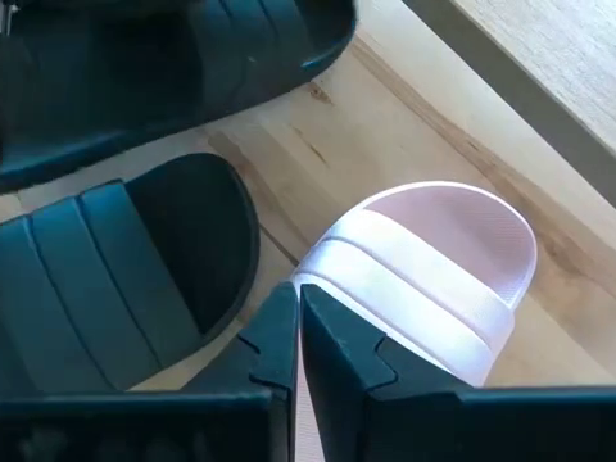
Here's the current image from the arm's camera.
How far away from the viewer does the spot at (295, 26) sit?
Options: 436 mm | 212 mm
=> 212 mm
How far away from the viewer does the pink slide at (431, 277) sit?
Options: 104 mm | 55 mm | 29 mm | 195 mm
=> 195 mm
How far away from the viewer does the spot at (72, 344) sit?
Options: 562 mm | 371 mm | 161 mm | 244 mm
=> 161 mm
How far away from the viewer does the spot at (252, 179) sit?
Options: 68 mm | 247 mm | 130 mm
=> 247 mm
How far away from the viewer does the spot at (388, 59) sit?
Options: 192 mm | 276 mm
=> 276 mm
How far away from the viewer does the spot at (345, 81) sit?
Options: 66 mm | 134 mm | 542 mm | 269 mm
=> 269 mm
